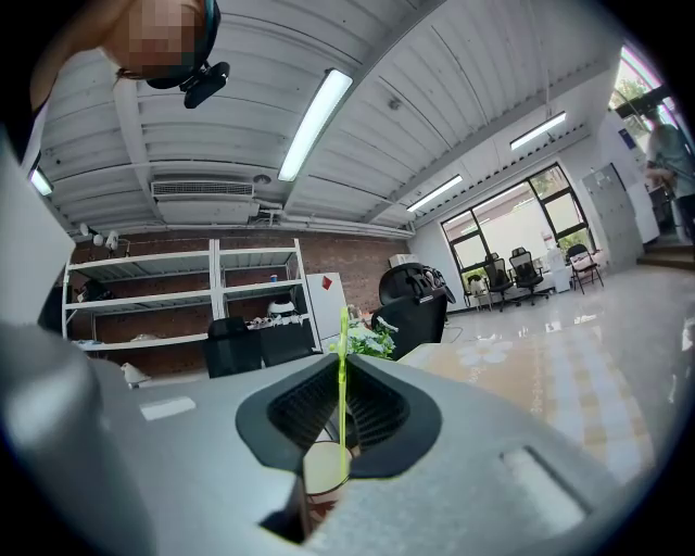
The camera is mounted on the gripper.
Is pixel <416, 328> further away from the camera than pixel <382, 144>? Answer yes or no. no
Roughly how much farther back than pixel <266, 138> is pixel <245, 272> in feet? 2.6 feet
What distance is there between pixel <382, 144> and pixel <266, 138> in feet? 4.8 feet
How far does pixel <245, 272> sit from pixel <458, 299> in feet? 15.7 feet
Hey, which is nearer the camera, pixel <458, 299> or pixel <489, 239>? pixel <489, 239>
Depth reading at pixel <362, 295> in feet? 10.5 feet
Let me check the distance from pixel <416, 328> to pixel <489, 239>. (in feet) 13.6 feet
